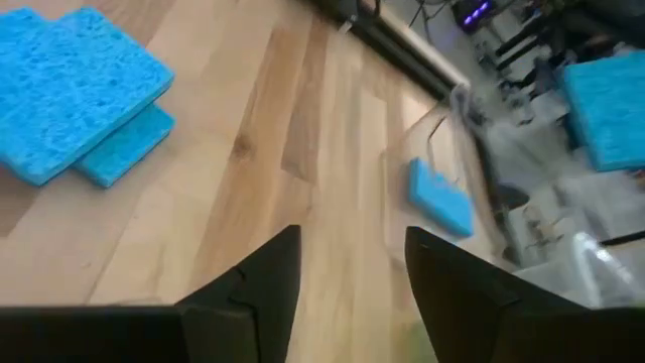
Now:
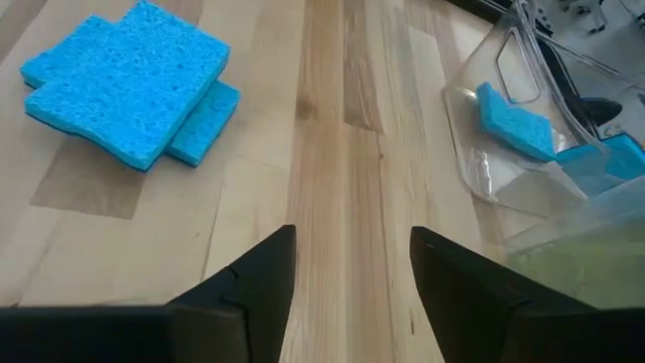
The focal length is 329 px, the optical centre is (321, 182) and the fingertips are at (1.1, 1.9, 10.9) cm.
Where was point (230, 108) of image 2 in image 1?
[160, 134]
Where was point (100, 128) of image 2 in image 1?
out of view
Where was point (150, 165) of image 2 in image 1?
[47, 181]
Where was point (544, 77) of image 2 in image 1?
[469, 161]
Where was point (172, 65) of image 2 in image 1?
[105, 79]
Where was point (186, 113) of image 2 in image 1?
[108, 132]
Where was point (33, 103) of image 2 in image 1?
out of view
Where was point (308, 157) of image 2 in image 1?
[235, 197]
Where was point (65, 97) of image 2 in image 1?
out of view
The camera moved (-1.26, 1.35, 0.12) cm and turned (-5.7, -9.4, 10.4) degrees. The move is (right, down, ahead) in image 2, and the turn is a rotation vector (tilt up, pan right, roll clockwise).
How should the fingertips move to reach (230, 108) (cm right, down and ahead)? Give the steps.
Match in image 1: (160, 134)
Lens distortion: small
Without the rotation = (160, 134) rotated by (5.7, 9.4, -10.4) degrees = (212, 128)
Shift in y = 128 − 108 = 20 px
Pixels from centre = 128 − 182 = -54 px
Depth = (focal length × move down − pixels from centre × move ahead) ÷ shift = (329 × 1.35 − (-54) × 0.12) ÷ 20 = (444.15 − (-6.48)) ÷ 20 = 450.63 ÷ 20 = 22.5 cm
Right of the camera = (x − centre x) × depth ÷ focal length = (230 − 321) × 22.5 ÷ 329 = -6.2 cm
Down from the camera = (y − centre y) × depth ÷ focal length = (108 − 182) × 22.5 ÷ 329 = -5.1 cm
From the fingertips = (right, down, depth) − fingertips = (-6.2, -5.1, 22.5) − (1.1, 1.9, 10.9) = (-7.3, -7.0, 11.6) cm
Between the fingers? no
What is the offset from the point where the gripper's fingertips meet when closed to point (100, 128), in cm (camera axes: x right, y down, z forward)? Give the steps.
Match in image 1: out of view, so can't triangulate
Depth ≈ 16.5 cm
Right of the camera = (x − centre x) × depth ÷ focal length = (100 − 321) × 16.5 ÷ 329 = -11.1 cm
Down from the camera = (y − centre y) × depth ÷ focal length = (128 − 182) × 16.5 ÷ 329 = -2.7 cm
From the fingertips = (right, down, depth) − fingertips = (-11.1, -2.7, 16.5) − (1.1, 1.9, 10.9) = (-12.2, -4.6, 5.6) cm
Between the fingers? no
